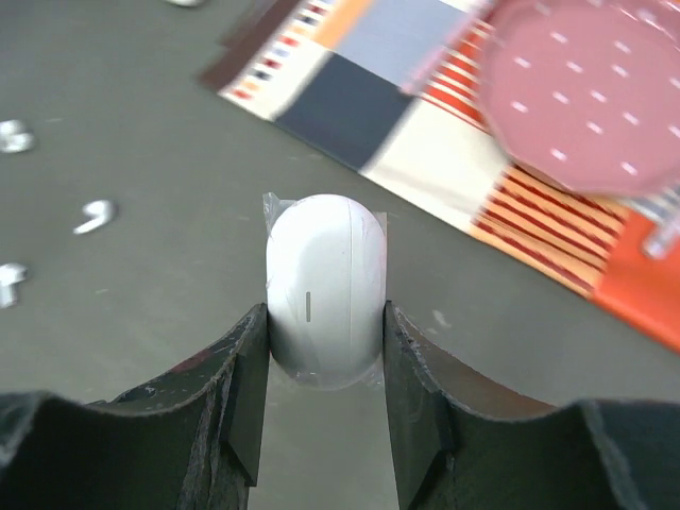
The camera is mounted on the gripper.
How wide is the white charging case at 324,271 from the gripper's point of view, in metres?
0.038 m
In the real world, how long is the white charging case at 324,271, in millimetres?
63 mm
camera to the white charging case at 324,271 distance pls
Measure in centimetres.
12.7 cm
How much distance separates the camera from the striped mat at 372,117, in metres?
0.346 m
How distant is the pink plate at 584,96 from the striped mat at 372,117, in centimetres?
17.1 cm
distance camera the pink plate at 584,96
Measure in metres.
0.330 m
